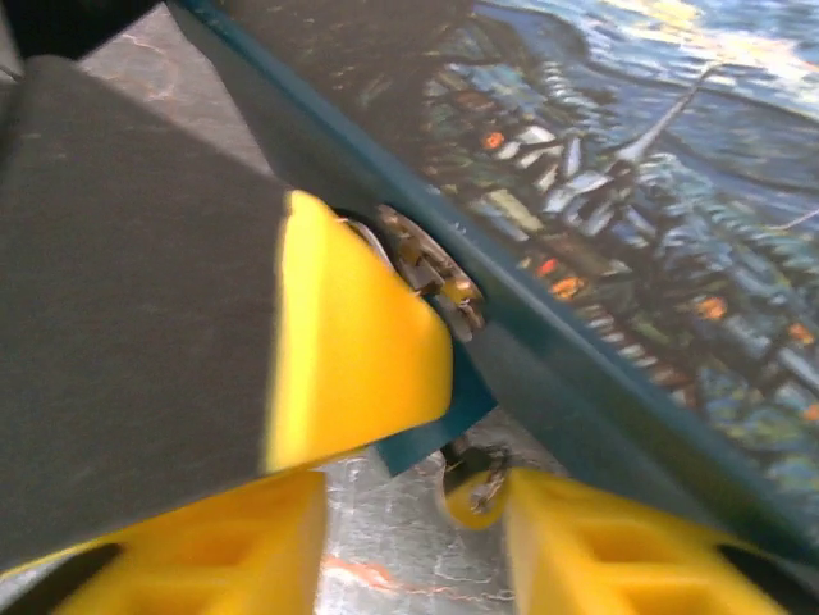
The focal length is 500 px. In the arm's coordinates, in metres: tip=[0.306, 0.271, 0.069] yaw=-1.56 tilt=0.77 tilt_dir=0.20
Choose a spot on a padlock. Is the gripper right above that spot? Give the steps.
Padlock: at (472, 492)
Where the gripper would land: (447, 481)
Offset right in the picture ≈ 0.007 m
Offset up in the picture ≈ -0.003 m
Picture right, in the arm's axes = (cos(yaw), sin(yaw)) = (cos(-1.56), sin(-1.56)) = (0.011, -1.000)
Picture up, in the arm's axes = (-sin(yaw), cos(yaw)) = (1.000, 0.011)
Move = offset right · picture right + offset up · picture up = 0.007 · (0.011, -1.000) + (-0.003) · (1.000, 0.011) = (-0.003, -0.007) m
Goal = tip + move = (0.306, 0.271) + (-0.003, -0.007) = (0.303, 0.264) m
Length of the move = √((-0.003)² + (-0.007)²) = 0.008 m
Lined up (within 0.02 m)? 0.008 < 0.02, so yes
